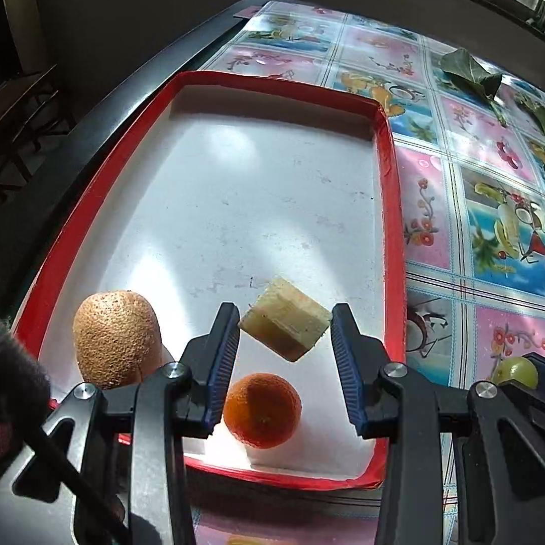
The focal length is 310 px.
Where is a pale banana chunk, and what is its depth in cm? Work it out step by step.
Location: (285, 323)
Edges: (257, 299), (316, 343)
Apparent span = √((316 − 257)² + (343 − 299)²) = 74 px
Physical span ≈ 2.7 cm
Distance from the camera = focal length × physical span ÷ apparent span = 310 × 2.7 ÷ 74 = 11.3 cm
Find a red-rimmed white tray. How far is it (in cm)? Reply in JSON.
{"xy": [394, 204], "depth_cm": 20.0}
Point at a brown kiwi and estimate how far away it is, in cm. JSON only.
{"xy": [115, 336], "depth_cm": 11.9}
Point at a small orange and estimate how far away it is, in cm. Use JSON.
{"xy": [262, 409], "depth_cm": 11.6}
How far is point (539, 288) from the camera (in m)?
0.203
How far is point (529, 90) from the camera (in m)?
0.427
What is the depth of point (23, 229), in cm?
18.3
